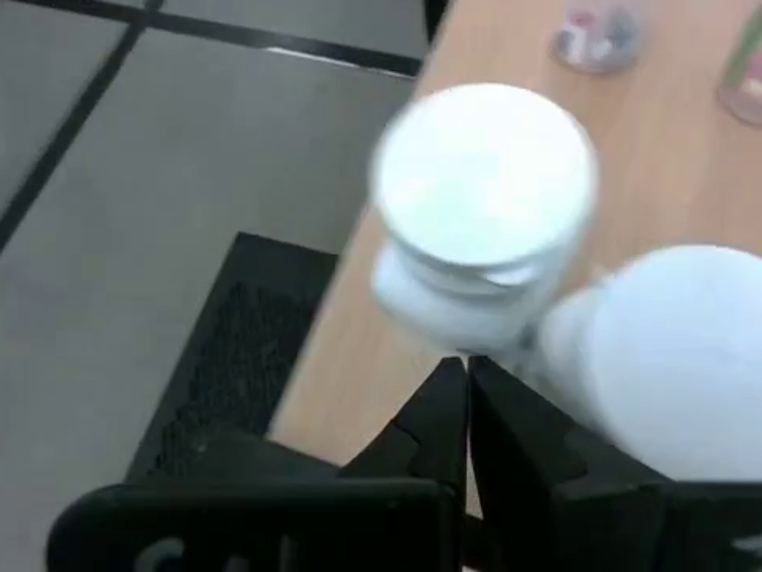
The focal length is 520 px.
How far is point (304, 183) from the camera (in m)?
1.316
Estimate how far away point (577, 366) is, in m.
0.077
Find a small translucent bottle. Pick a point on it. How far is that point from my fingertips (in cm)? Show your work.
Where the fingertips would meet: pixel (463, 381), depth ≈ 11.0 cm
Small translucent bottle: pixel (604, 30), depth ≈ 19.5 cm
Ahead = object depth - fingertip depth = 19.5 - 11.0 = 8.5 cm
Right of the fingertips ≈ 6.2 cm
Down from the fingertips ≈ -11.9 cm
Distance = √(ahead² + right² + down²) = √(8.5² + 6.2² + (-11.9)²) = 15.9 cm
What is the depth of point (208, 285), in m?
1.241
